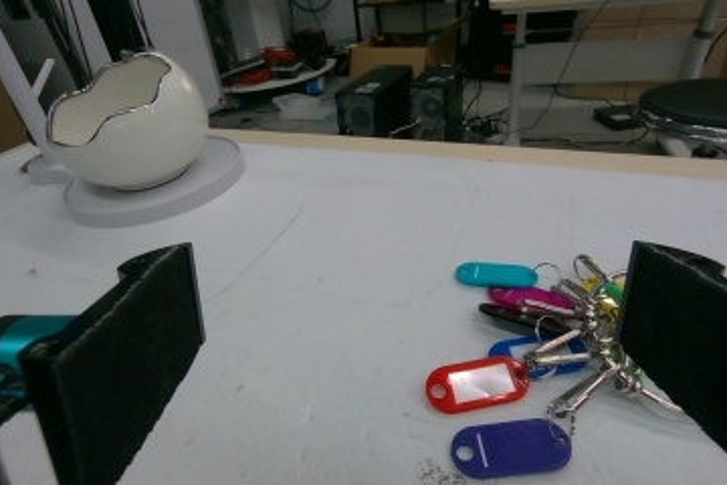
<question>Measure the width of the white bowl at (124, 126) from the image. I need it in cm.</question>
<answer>~12.1 cm</answer>
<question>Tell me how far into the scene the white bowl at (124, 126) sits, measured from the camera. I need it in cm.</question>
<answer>~33.6 cm</answer>
